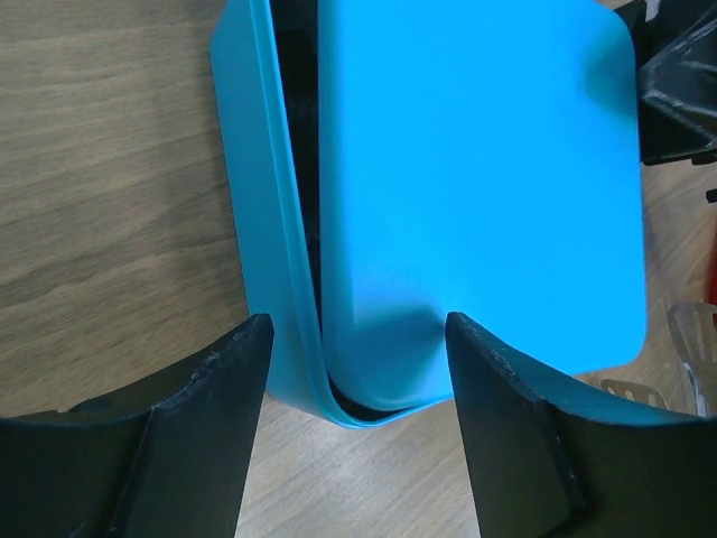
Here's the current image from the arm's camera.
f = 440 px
Q: camera to pixel <401, 167> distance pls
Give it in inches.
A: 5.9 inches
Q: Distance from camera to pixel <294, 520>: does it exceed 10 inches? Reply YES or NO.
A: NO
Q: Compute the norm of the vector from pixel <698, 467> to pixel <294, 520>. Give it in inches.
A: 7.3 inches
Q: What's the depth to pixel <232, 296>? Give it in inches.
A: 7.4 inches
